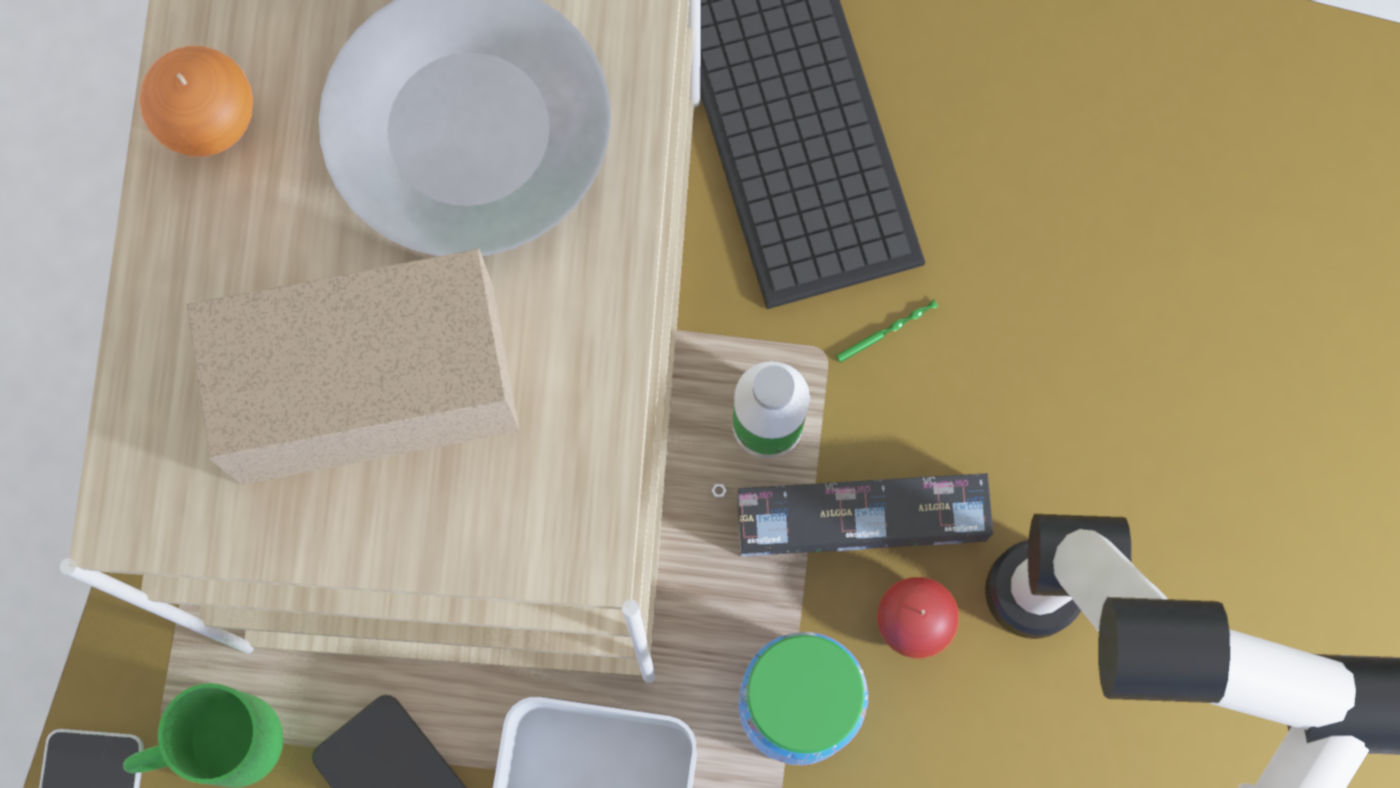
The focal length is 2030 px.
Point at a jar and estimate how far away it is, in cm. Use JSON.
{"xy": [802, 698], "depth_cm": 142.1}
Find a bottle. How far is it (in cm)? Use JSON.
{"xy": [770, 409], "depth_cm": 145.8}
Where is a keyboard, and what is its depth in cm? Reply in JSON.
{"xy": [802, 147], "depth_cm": 161.4}
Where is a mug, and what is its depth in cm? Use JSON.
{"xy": [214, 738], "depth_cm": 152.1}
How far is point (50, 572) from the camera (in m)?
2.25
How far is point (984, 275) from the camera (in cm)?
160.6
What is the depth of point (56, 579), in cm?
225.3
